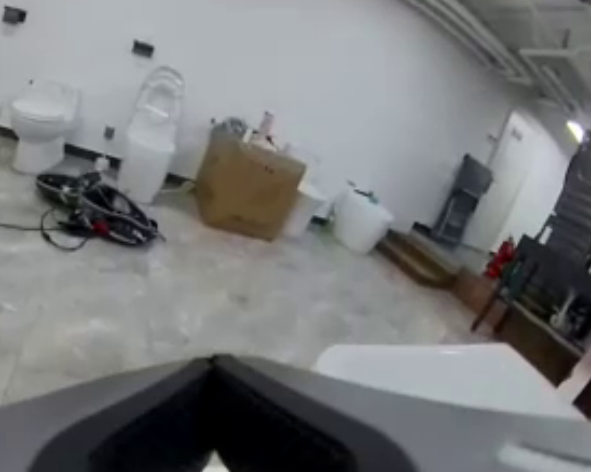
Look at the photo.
Query: Say which is more distant from the camera: pixel (309, 236) or pixel (367, 307).
Result: pixel (309, 236)
Query: I need the actual distance from pixel (156, 102) to pixel (460, 52), not the on-screen one. No need to be exact.
Result: 339 centimetres
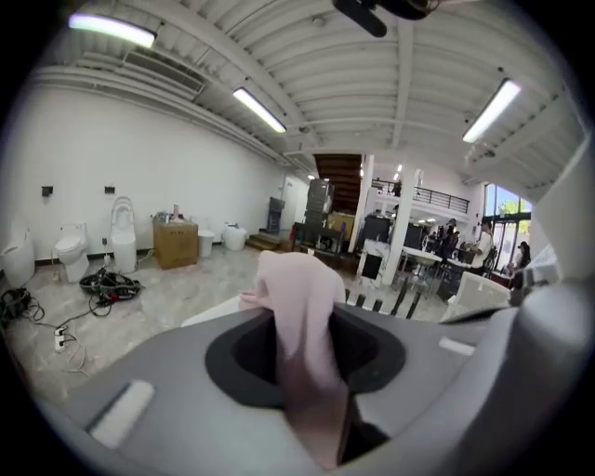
Query: Say which is more distant from the camera: pixel (244, 210) or pixel (261, 112).
Result: pixel (244, 210)
Query: I need the actual distance from pixel (186, 190) to pixel (367, 220), not the on-screen one. No need to be exact.
Result: 375 centimetres
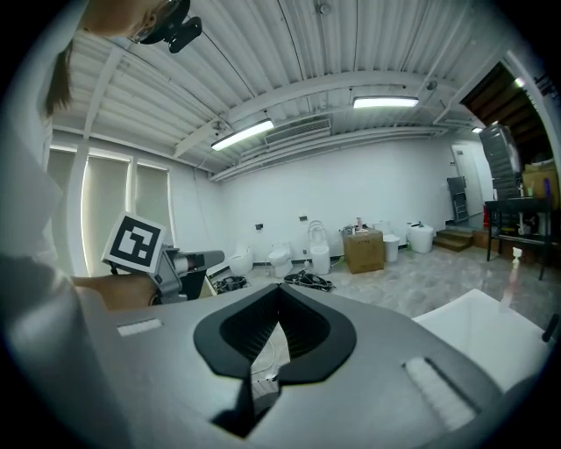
Query: Say which is more distant from the camera: pixel (209, 104) or pixel (362, 185).
Result: pixel (362, 185)
Query: I need the actual distance from pixel (287, 147) to pixel (209, 104), not the on-screen one. No need to be exact.
Result: 161 centimetres
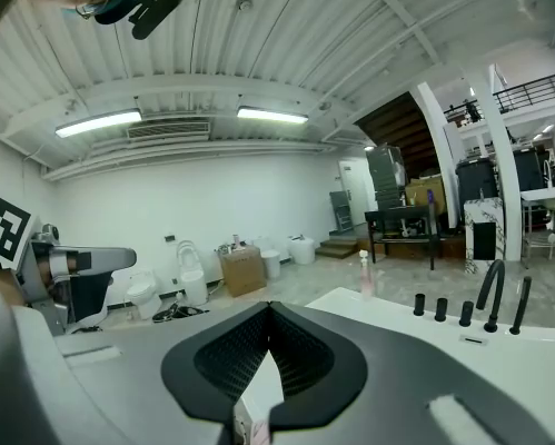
Query: Say which is more distant from the camera: pixel (188, 130) or pixel (194, 203).
Result: pixel (194, 203)
Query: I need the actual distance from pixel (266, 251) to pixel (194, 203), not the on-screen one. No need to be exact.
Result: 161 centimetres
